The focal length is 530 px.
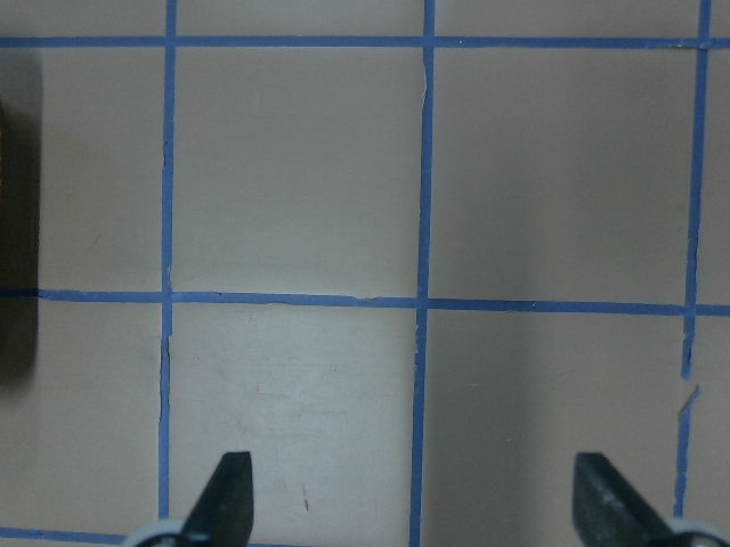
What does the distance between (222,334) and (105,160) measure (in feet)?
0.638

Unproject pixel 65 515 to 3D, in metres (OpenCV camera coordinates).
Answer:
(-0.303, 0.240, 0.522)

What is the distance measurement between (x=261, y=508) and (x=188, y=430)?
0.103 metres

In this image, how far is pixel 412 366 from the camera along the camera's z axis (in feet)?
1.628

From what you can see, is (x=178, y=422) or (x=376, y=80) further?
(x=178, y=422)

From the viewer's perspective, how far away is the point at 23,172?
0.497 m

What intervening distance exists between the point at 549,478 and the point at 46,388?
48.8 centimetres

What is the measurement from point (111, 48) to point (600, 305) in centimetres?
50.2

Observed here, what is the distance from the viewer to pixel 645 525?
10.7 cm

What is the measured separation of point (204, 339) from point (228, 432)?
0.093 metres

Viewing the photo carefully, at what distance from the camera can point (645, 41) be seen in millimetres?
462

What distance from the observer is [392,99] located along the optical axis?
476 mm

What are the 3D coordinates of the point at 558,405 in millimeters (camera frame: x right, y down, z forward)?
(170, 123, 493)

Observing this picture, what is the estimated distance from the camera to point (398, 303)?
492 mm

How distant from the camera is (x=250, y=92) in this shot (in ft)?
1.580

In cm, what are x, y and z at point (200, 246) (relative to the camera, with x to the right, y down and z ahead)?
(-16.2, -2.4, 49.7)

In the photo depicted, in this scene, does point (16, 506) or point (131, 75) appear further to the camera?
point (16, 506)

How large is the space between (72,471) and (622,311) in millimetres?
544

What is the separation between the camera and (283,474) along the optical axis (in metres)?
0.510

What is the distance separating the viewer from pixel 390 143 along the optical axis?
48.0 centimetres
